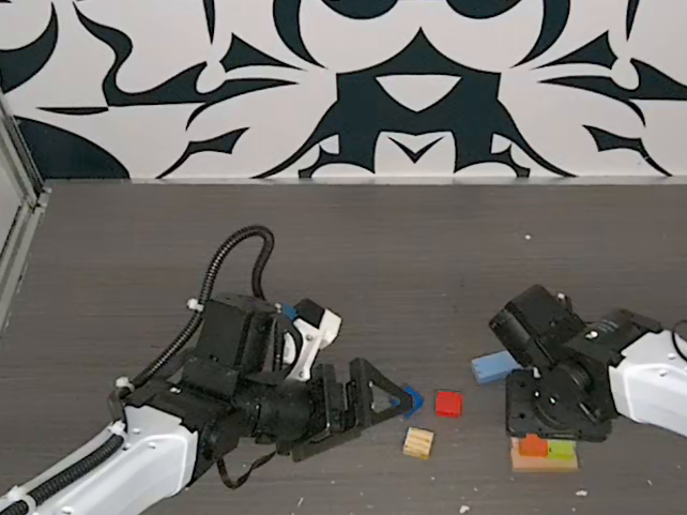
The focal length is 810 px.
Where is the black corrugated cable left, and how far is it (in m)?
(106, 439), 0.571 m
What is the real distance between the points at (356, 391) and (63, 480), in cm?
29.5
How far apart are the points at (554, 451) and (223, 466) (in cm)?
39.5
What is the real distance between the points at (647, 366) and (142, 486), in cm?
38.0
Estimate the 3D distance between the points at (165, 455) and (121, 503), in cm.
4.9
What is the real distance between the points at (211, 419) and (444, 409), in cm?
40.1
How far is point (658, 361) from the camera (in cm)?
61.2
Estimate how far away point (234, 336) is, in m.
0.688
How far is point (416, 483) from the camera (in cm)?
93.6
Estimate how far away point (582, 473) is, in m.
0.942
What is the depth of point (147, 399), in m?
0.639
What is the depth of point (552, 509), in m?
0.915
